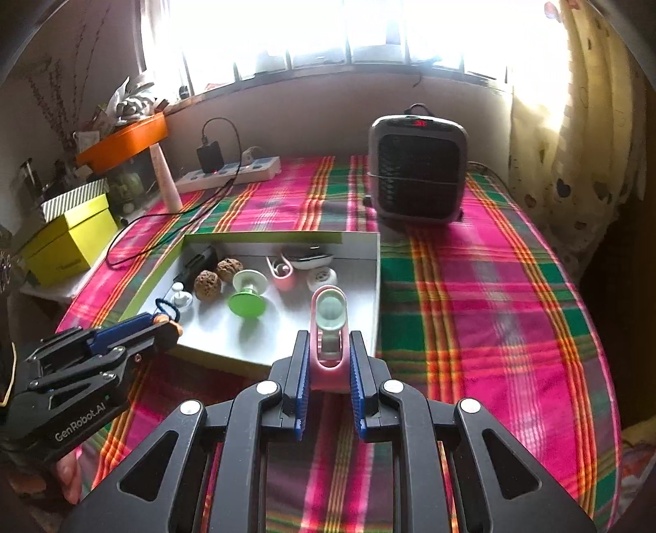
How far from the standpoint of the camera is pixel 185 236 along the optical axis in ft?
0.94

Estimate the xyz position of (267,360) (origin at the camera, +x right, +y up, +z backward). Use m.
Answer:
(-0.047, -0.069, -0.193)

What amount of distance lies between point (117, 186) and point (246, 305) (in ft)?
1.94

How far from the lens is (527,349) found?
0.16 m

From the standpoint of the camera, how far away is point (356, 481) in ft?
0.40

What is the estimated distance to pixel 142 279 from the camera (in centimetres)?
29.0

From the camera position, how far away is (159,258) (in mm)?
319

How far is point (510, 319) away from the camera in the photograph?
0.19 metres

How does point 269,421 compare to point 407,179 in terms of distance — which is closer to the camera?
point 269,421

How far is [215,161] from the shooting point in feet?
1.57

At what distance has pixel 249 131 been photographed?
54.4 cm

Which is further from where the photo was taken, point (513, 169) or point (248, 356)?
point (513, 169)

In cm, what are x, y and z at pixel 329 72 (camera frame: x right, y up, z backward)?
(0.7, 46.2, -44.0)

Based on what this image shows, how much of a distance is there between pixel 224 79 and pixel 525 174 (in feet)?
2.78

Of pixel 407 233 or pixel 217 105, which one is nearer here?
pixel 407 233

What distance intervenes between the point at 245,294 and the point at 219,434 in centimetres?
14.9

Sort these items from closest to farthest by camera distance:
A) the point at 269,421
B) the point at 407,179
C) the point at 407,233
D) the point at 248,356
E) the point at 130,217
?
the point at 269,421 < the point at 248,356 < the point at 407,179 < the point at 407,233 < the point at 130,217

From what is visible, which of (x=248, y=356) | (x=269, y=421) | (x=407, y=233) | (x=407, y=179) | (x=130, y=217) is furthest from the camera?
(x=130, y=217)

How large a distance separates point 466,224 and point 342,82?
1.402 feet

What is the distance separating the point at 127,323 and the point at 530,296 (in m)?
0.36

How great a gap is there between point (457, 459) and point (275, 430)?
0.06m

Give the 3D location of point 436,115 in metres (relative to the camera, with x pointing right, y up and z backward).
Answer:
(0.261, 0.377, -0.467)

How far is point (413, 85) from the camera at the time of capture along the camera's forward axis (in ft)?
1.41
